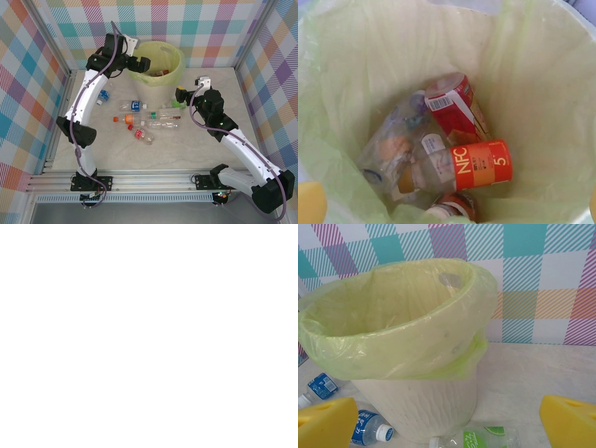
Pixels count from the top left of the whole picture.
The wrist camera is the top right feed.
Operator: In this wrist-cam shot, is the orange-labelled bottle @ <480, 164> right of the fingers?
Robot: yes
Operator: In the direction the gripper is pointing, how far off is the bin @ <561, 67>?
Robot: 19.4 cm
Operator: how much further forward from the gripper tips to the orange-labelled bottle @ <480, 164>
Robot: 20.0 cm
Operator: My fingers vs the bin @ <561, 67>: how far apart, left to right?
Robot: right by 11.0 cm
